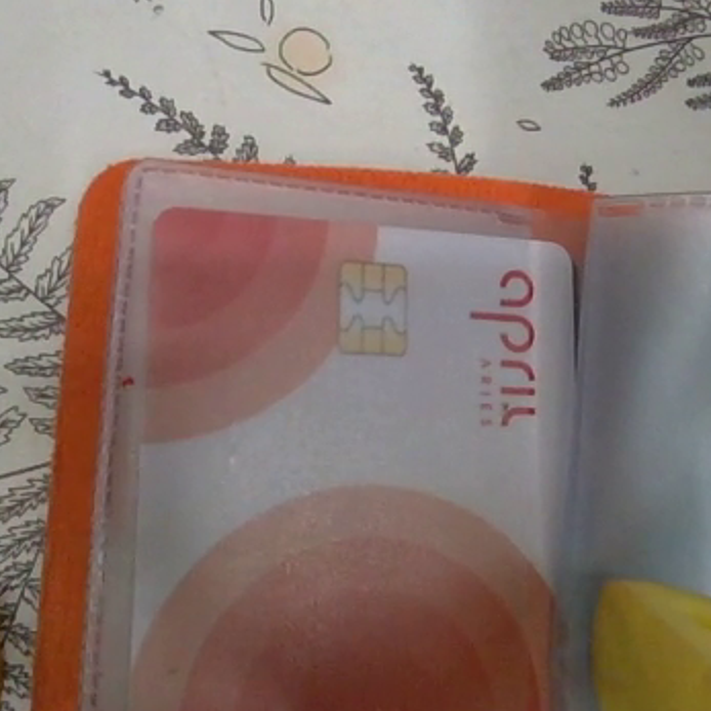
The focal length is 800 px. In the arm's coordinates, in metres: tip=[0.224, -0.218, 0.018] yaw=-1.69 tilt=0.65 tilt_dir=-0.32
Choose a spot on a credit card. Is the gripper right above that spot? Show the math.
Credit card: pixel (332, 459)
Going straight down, the gripper lands at: (292, 629)
Offset right in the image ≈ 0.005 m
Offset up in the image ≈ 0.020 m
Image right, in the arm's axes = (cos(yaw), sin(yaw)) = (cos(-1.69), sin(-1.69)) = (-0.119, -0.993)
Image up, in the arm's axes = (-sin(yaw), cos(yaw)) = (0.993, -0.119)
Move = offset right × image right + offset up × image up = 0.005 × (-0.119, -0.993) + 0.020 × (0.993, -0.119) = (0.019, -0.007) m
Target = tip + move = (0.224, -0.218) + (0.019, -0.007) = (0.243, -0.225) m
Length of the move = √(0.019² + (-0.007)²) = 0.02025 m
Lined up (within 0.02 m)? 0.02025 ≥ 0.02, so no
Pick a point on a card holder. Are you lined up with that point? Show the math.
Card holder: pixel (62, 459)
Going straight down, the gripper lands at: (292, 629)
Offset right in the image ≈ -0.027 m
Offset up in the image ≈ 0.020 m
Image right, in the arm's axes = (cos(yaw), sin(yaw)) = (cos(-1.69), sin(-1.69)) = (-0.119, -0.993)
Image up, in the arm's axes = (-sin(yaw), cos(yaw)) = (0.993, -0.119)
Move = offset right × image right + offset up × image up = -0.027 × (-0.119, -0.993) + 0.020 × (0.993, -0.119) = (0.023, 0.024) m
Target = tip + move = (0.224, -0.218) + (0.023, 0.024) = (0.247, -0.194) m
Length of the move = √(0.023² + 0.024²) = 0.033 m
Lined up (within 0.02 m)? 0.033 ≥ 0.02, so no
